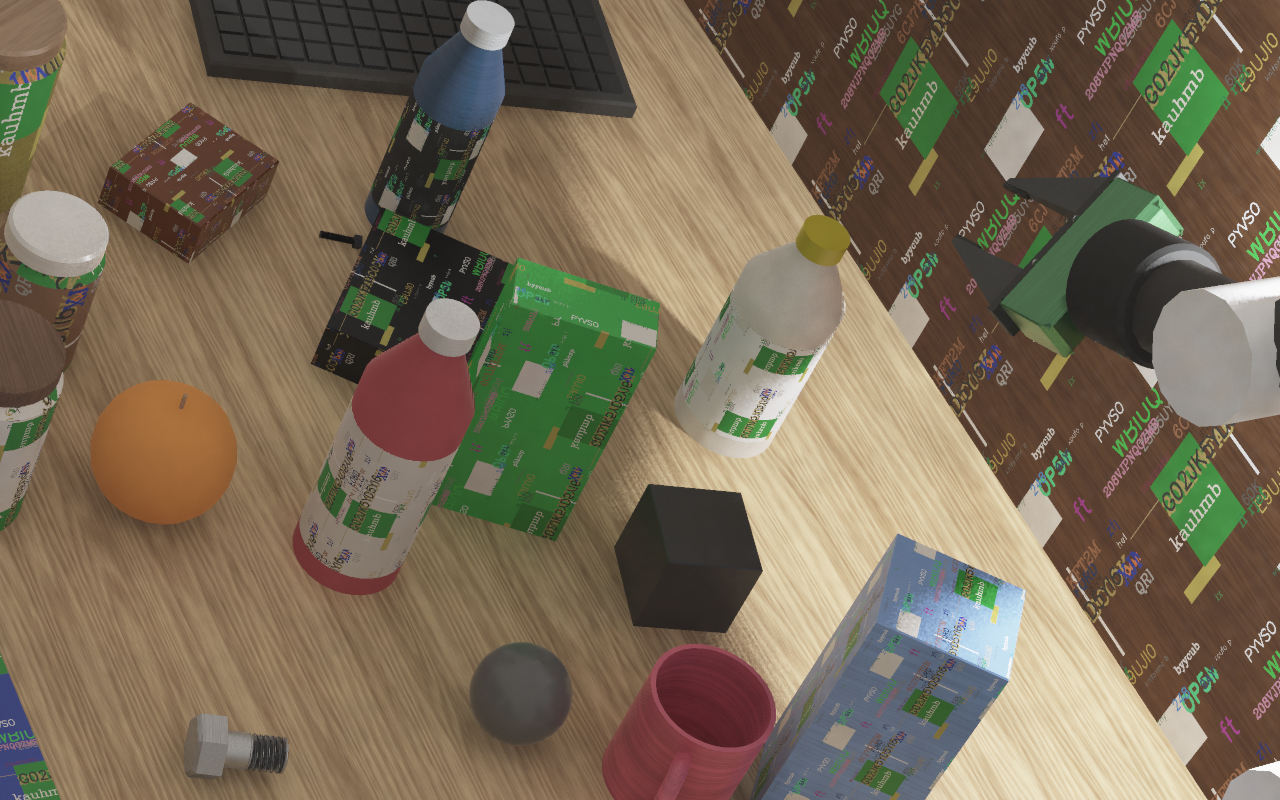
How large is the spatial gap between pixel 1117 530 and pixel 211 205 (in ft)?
1.927

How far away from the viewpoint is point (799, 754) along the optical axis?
67.23 inches

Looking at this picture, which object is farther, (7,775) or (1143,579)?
(1143,579)

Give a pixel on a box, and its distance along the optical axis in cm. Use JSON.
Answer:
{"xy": [546, 396], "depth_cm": 177.4}

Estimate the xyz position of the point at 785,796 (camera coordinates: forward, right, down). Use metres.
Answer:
(1.731, 0.080, 0.217)

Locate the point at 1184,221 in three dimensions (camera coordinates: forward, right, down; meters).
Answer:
(1.868, 0.322, -0.105)

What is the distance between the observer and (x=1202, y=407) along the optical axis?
1617 millimetres

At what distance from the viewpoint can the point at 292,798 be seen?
165.9cm

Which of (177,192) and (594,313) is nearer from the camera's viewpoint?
(594,313)

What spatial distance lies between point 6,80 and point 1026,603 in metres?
0.697

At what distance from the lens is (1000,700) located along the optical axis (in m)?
1.899

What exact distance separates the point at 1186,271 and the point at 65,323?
0.615 metres

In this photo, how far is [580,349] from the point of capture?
5.733 feet

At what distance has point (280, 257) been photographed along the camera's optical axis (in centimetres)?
193.6

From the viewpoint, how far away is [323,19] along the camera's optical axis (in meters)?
2.085

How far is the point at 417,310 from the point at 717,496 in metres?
0.217

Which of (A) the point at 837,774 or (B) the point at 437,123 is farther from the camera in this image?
(B) the point at 437,123

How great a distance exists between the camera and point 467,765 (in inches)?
67.58
